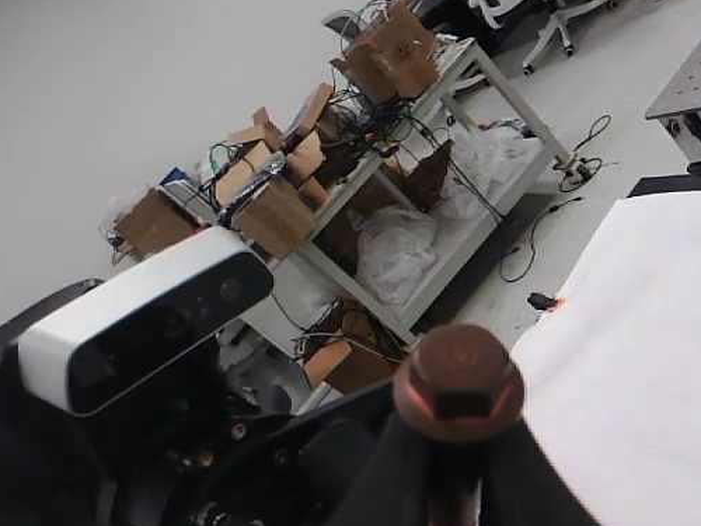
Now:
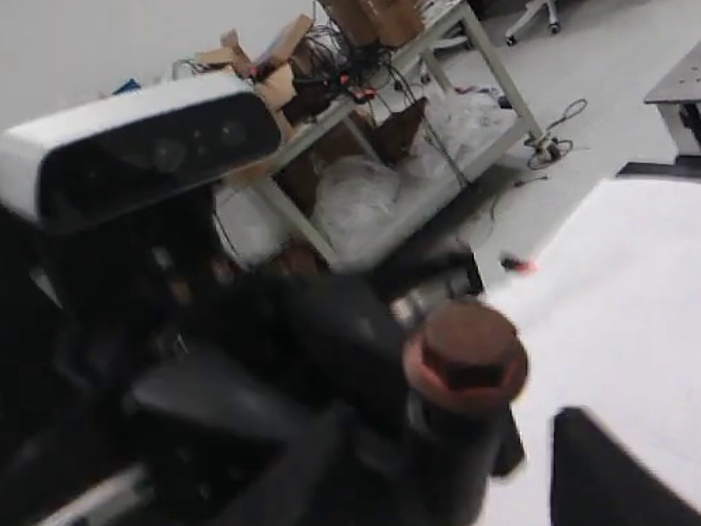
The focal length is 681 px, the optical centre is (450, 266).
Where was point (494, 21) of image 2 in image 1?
[510, 54]
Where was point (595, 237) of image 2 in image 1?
[614, 259]
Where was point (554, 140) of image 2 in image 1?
[582, 161]
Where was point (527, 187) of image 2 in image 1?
[562, 210]
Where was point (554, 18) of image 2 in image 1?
[568, 42]
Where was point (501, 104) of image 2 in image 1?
[524, 134]
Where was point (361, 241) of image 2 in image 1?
[406, 291]
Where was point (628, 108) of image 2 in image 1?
hidden
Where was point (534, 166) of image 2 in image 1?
[566, 188]
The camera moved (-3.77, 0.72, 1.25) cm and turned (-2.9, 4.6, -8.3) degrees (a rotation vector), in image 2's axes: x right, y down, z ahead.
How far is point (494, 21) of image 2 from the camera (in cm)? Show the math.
Match in image 1: (510, 54)
Lens distortion: small
Corrected for the turn = (510, 54) rotated by (2.9, -4.6, 8.3) degrees = (489, 24)
Disparity in x = 489 − 494 = -5 px, too small to triangulate
Depth ≈ 433.7 cm
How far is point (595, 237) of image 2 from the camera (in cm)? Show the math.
Match in image 1: (614, 259)
Lens distortion: small
Corrected for the turn = (614, 259) rotated by (2.9, -4.6, 8.3) degrees = (559, 244)
Disparity in x = 559 − 595 = -36 px
Pixels from centre = 559 − 450 = 109 px
Depth = (focal length × move right − pixels from centre × move ahead) / disparity = (681 × (-3.77) − 109 × 1.25) / (-36) = (-2567.37 − 136.25) / (-36) = -2703.62 / (-36) = 75.1 cm
